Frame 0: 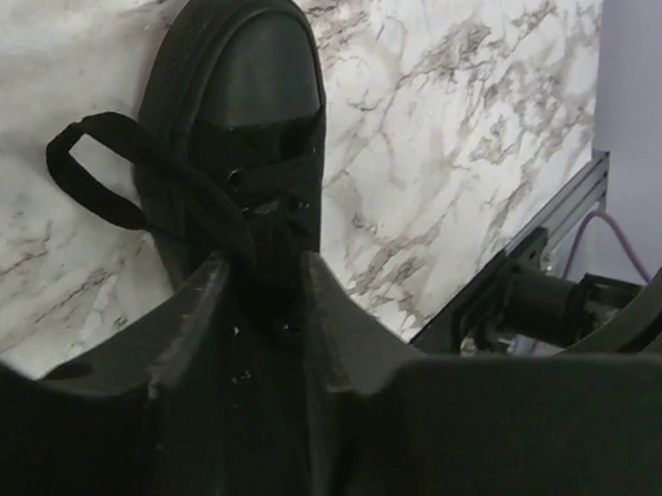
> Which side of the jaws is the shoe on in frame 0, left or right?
left
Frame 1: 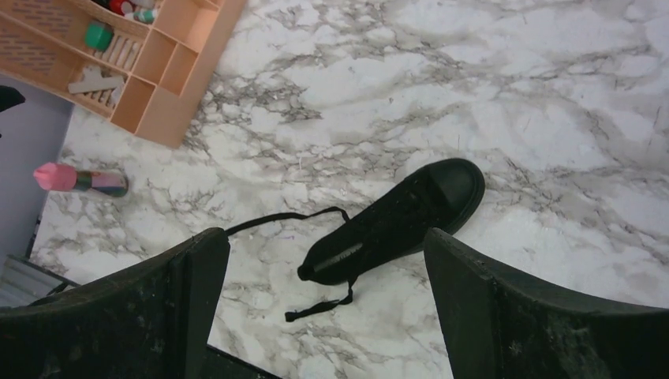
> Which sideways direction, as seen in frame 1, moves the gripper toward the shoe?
right
